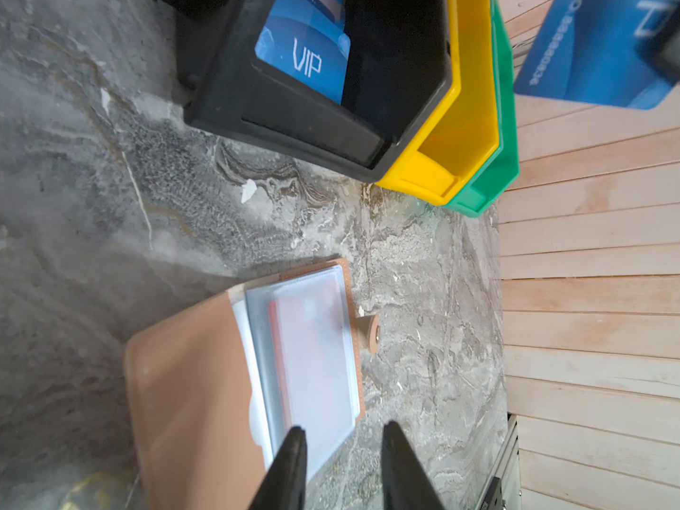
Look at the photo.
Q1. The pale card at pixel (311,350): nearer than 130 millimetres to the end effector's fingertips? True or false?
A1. True

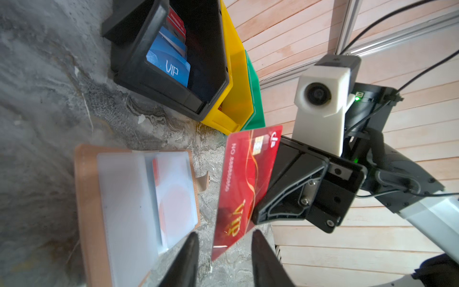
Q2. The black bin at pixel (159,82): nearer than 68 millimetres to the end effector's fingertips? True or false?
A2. False

